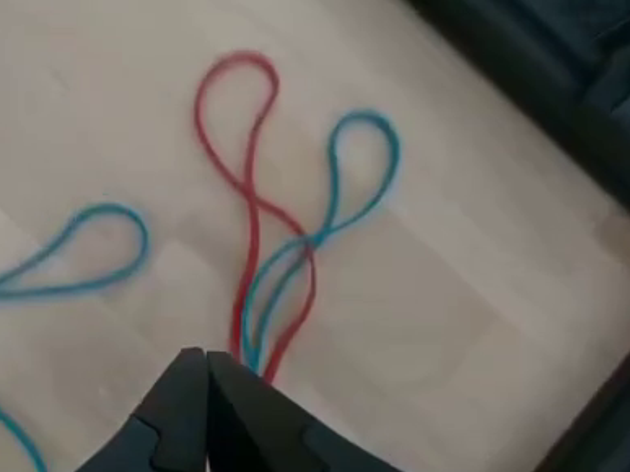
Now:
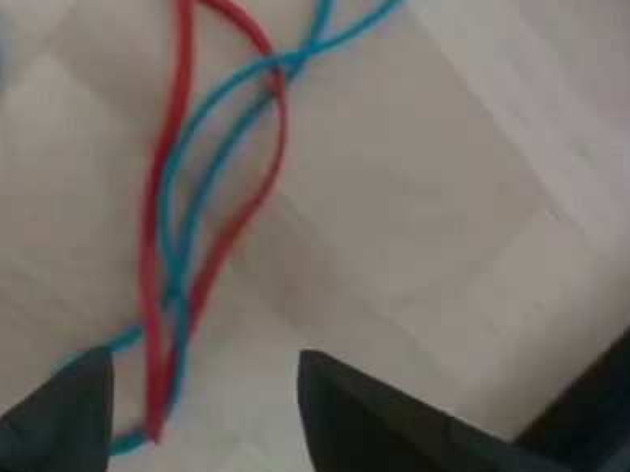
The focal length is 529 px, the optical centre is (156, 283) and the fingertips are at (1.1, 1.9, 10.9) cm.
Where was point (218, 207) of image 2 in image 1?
[278, 323]
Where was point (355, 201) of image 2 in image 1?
[366, 320]
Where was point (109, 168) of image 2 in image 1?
[211, 301]
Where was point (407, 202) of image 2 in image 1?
[401, 321]
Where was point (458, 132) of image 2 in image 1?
[429, 277]
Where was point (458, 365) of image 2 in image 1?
[452, 436]
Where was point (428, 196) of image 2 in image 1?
[415, 317]
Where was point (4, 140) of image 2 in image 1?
[151, 286]
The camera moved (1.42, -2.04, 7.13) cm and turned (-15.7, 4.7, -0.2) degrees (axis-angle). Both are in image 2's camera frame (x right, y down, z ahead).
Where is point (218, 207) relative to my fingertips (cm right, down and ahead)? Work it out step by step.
Same point in image 1: (278, 323)
Lens distortion: small
Without the rotation = (278, 323) rotated by (15.7, -4.7, 0.2) degrees = (235, 177)
Parallax in y = 177 - 207 = -30 px
Pixels from centre = 177 - 283 = -106 px
Depth = (focal length * move down - pixels from centre * move ahead) / parallax = (529 * (-2.04) - (-106) * 7.13) / (-30) = (-1079.16 - (-755.78)) / (-30) = -323.38 / (-30) = 10.8 cm
Right of the camera = (x - centre x) * depth / focal length = (218 - 156) * 10.8 / 529 = 1.3 cm
Down from the camera = (y - centre y) * depth / focal length = (207 - 283) * 10.8 / 529 = -1.6 cm
Offset = (right, down, depth) - fingertips = (1.3, -1.6, 10.8) - (1.1, 1.9, 10.9) = (0.2, -3.5, -0.1) cm
Would closing now pinch that exact spot? no
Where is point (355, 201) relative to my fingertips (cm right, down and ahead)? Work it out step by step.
Same point in image 1: (366, 320)
Lens distortion: small
Without the rotation = (366, 320) rotated by (15.7, -4.7, 0.2) degrees = (320, 175)
Parallax in x = 320 - 355 = -35 px
Pixels from centre = 320 - 156 = 164 px
Depth = (focal length * move right - pixels from centre * move ahead) / parallax = (529 * 1.42 - 164 * 7.13) / (-35) = (751.18 - 1169.32) / (-35) = -418.14 / (-35) = 11.9 cm
Right of the camera = (x - centre x) * depth / focal length = (355 - 156) * 11.9 / 529 = 4.5 cm
Down from the camera = (y - centre y) * depth / focal length = (201 - 283) * 11.9 / 529 = -1.8 cm
Offset = (right, down, depth) - fingertips = (4.5, -1.8, 11.9) - (1.1, 1.9, 10.9) = (3.4, -3.7, 1.0) cm
Would closing now pinch that exact spot? no
